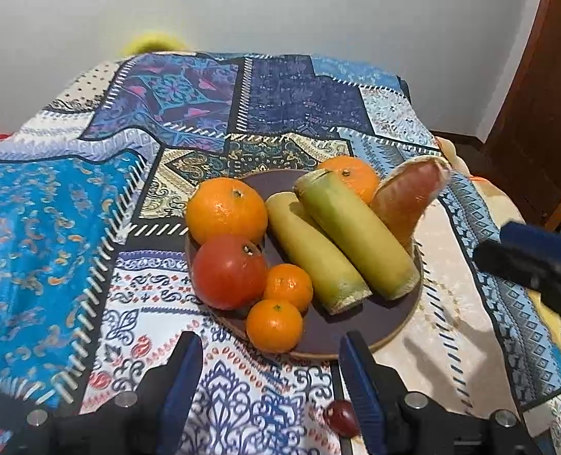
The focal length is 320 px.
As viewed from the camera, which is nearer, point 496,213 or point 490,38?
point 496,213

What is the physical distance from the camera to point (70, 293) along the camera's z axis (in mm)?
195

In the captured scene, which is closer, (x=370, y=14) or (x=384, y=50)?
(x=370, y=14)

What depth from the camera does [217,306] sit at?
18.9cm

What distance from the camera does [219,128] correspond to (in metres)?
0.405

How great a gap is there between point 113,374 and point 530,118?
89.50 inches

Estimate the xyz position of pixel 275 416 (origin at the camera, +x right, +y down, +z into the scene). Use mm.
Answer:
(-2, 114, 168)

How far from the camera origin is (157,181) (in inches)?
12.04

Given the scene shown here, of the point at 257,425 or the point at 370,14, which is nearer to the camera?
the point at 257,425

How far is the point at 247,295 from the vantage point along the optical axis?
0.190m

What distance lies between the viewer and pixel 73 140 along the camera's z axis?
1.037 ft

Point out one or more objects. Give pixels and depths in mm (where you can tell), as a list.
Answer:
- red grape [338, 417]: 157 mm
- dark round plate [334, 332]
- peeled citrus wedge [409, 198]: 213 mm
- red tomato [229, 272]: 183 mm
- patchwork cloth [13, 245]: 190 mm

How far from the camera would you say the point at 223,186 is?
0.754ft

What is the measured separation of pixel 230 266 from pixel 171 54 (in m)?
0.503

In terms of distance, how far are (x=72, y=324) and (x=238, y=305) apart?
0.399ft

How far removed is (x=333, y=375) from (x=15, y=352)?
21.9 centimetres

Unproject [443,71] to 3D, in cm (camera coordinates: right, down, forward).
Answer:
(92.3, -91.4, 148.7)

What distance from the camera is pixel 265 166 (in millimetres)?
359
